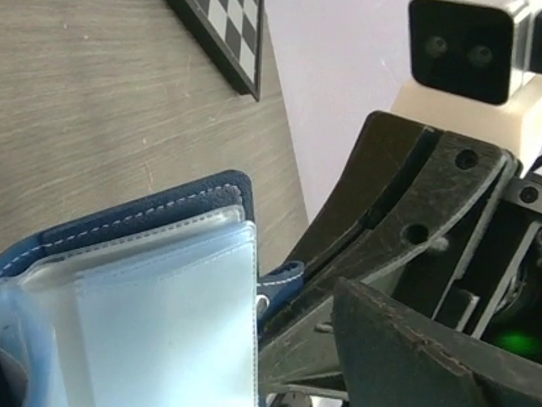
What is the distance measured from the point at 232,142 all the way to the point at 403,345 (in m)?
0.51

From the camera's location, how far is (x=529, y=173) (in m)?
0.23

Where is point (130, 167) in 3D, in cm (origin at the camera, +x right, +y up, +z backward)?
(-10.5, 2.7, -41.5)

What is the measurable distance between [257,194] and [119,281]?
52.9cm

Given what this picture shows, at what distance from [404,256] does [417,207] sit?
19mm

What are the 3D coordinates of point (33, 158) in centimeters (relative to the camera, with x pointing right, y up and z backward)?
(-14.1, 2.7, -32.0)

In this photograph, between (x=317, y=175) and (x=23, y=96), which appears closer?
(x=23, y=96)

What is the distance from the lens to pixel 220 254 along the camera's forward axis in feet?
0.43

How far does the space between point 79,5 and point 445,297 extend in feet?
1.01

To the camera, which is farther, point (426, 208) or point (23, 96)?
point (23, 96)

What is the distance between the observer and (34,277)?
109 mm

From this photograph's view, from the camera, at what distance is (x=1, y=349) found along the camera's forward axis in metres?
0.10

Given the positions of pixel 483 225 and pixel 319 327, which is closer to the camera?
pixel 319 327

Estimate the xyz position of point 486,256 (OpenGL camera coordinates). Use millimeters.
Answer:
(76, -19, -220)

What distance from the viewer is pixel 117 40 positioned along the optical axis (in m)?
0.42

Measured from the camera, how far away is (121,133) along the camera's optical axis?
1.347 feet

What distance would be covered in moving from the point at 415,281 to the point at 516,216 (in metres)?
0.04

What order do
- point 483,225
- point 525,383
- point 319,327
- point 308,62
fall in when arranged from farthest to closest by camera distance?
point 308,62 > point 483,225 > point 319,327 > point 525,383

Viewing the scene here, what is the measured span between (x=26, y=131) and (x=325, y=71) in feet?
1.74

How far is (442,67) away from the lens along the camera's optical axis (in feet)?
0.76

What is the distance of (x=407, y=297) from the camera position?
213 mm

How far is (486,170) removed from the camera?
20.6cm

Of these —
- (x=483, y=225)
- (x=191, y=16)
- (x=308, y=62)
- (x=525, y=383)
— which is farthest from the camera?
(x=308, y=62)
